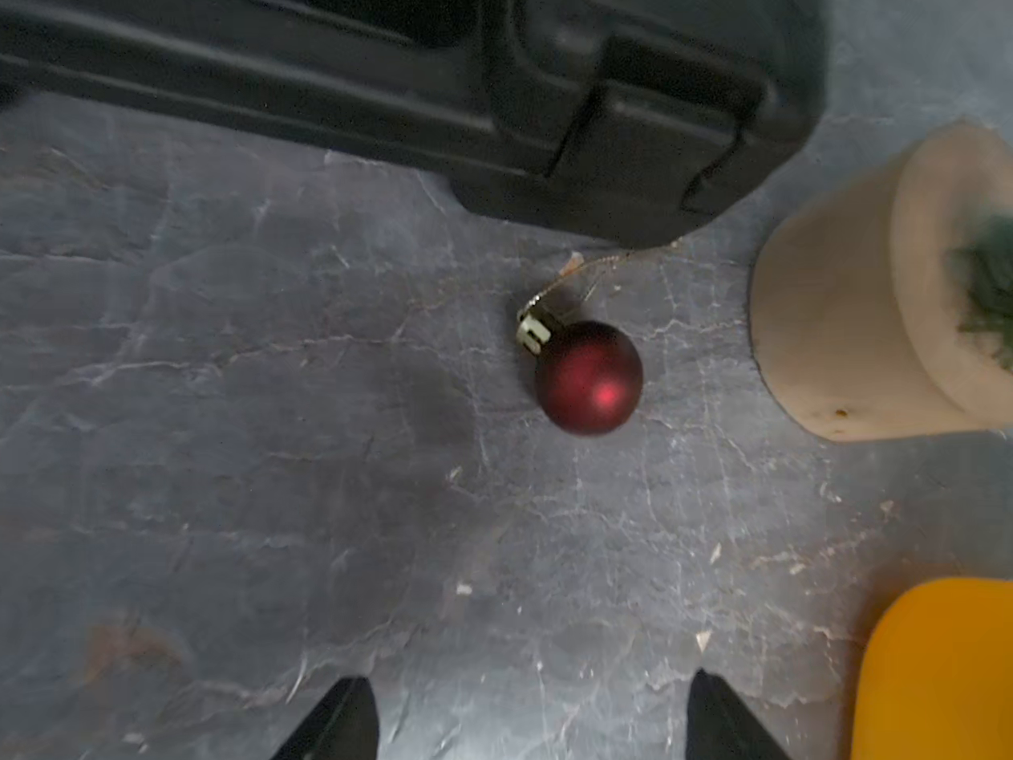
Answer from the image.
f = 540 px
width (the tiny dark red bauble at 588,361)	3 centimetres
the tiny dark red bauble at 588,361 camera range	13 centimetres
